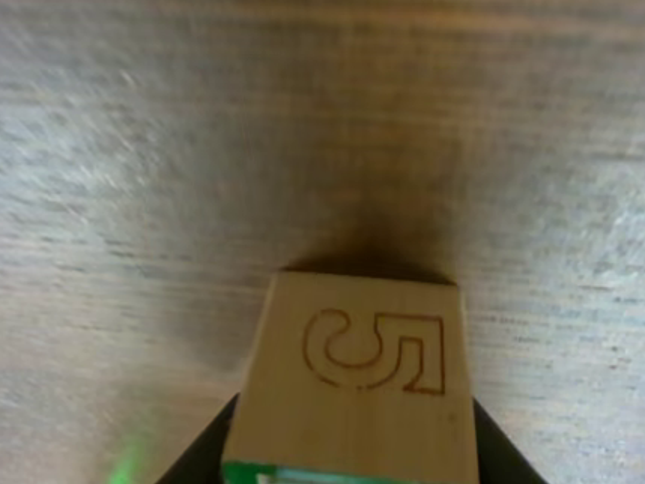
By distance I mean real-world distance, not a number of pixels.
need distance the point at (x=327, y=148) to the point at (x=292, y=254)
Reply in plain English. I'd say 20 mm.
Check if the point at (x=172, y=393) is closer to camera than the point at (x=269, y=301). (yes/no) no
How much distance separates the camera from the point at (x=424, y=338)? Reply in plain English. 68 mm from the camera.
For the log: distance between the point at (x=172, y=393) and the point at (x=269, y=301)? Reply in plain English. Straight line: 53 mm.
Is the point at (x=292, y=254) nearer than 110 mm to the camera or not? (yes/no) yes
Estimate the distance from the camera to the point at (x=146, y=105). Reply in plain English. I'd say 61 mm.
